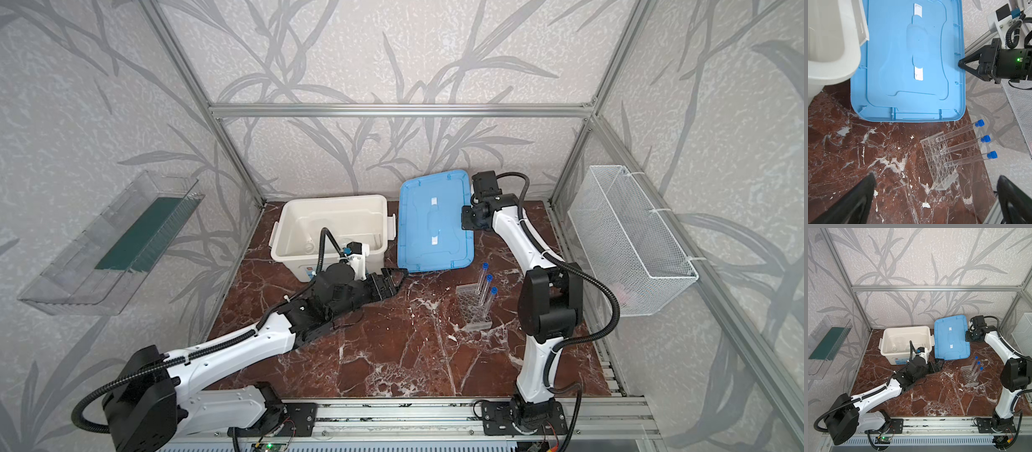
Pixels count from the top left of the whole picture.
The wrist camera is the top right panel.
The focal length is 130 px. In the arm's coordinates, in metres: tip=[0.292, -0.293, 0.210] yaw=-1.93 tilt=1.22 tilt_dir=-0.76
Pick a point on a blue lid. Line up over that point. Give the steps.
Blue lid: at (908, 67)
Spot straight below the gripper: (846, 193)
Gap right in the image ~ 0.016 m
Gap up in the image ~ 0.214 m
Image right, in the arm's axes = (cos(yaw), sin(yaw)) = (cos(-1.93), sin(-1.93)) = (-0.352, -0.936)
Image up, in the arm's axes = (-sin(yaw), cos(yaw)) = (0.936, -0.352)
Move = gap right * image right + gap up * image up = 0.016 * (-0.352, -0.936) + 0.214 * (0.936, -0.352) = (0.195, -0.090) m
New position = tip + move = (0.292, -0.293) + (0.195, -0.090) = (0.487, -0.383) m
Length of the move = sqrt(0.195**2 + (-0.090)**2) = 0.215 m
Lined up before moving (within 0.02 m)? 0.215 >= 0.02, so no
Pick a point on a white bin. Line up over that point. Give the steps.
White bin: at (814, 74)
Spot straight below the gripper: (846, 193)
Gap right in the image ~ -0.090 m
Gap up in the image ~ 0.059 m
Image right, in the arm's axes = (cos(yaw), sin(yaw)) = (cos(-1.93), sin(-1.93)) = (-0.352, -0.936)
Image up, in the arm's axes = (-sin(yaw), cos(yaw)) = (0.936, -0.352)
Move = gap right * image right + gap up * image up = -0.090 * (-0.352, -0.936) + 0.059 * (0.936, -0.352) = (0.087, 0.063) m
New position = tip + move = (0.292, -0.293) + (0.087, 0.063) = (0.379, -0.230) m
Length of the move = sqrt(0.087**2 + 0.063**2) = 0.107 m
Lined up before moving (within 0.02 m)? 0.107 >= 0.02, so no
